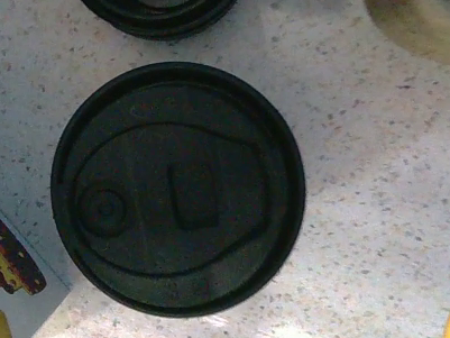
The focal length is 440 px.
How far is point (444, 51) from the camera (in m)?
0.17
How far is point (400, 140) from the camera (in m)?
0.23
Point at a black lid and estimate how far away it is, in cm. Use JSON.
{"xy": [178, 180], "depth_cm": 13.9}
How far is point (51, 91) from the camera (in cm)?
24.3
